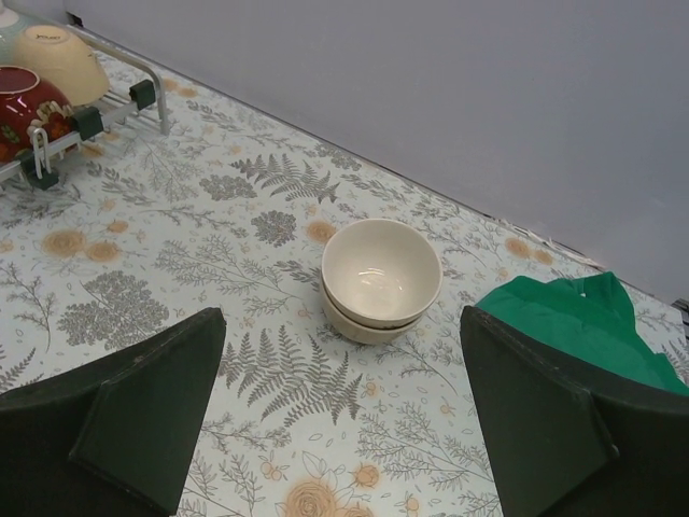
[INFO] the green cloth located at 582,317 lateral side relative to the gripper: Right
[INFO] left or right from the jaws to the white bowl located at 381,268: Right
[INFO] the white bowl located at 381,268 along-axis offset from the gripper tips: 207 millimetres
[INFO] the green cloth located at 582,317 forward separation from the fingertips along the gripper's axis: 165 millimetres
